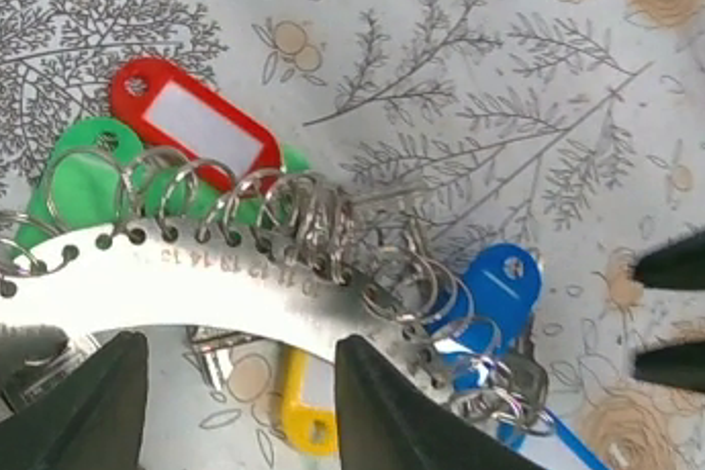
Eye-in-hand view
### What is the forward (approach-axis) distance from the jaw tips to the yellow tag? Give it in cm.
1.8 cm

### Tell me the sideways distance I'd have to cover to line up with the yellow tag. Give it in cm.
right by 1.7 cm

